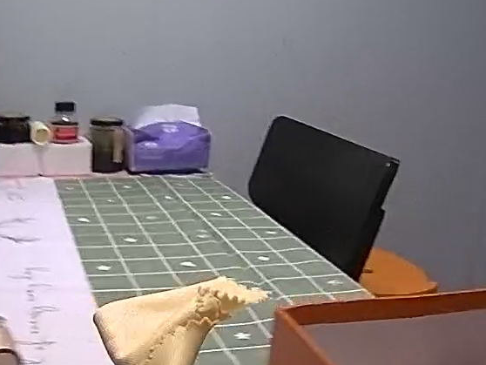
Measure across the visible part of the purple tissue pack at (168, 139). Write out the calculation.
Actual size: about 15.5 cm
Opposite edges: (128, 139), (212, 139)
Apparent size = 212 - 128 = 84 px
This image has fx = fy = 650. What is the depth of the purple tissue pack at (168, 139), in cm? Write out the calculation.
Distance from the camera = focal length * actual size / apparent size = 650 * 15.5 / 84 = 119.9 cm
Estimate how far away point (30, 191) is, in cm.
104.0
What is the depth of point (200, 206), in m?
1.009
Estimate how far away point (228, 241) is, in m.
0.846
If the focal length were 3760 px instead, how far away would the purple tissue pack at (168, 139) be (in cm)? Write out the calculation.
Distance from the camera = focal length * actual size / apparent size = 3760 * 15.5 / 84 = 693.8 cm
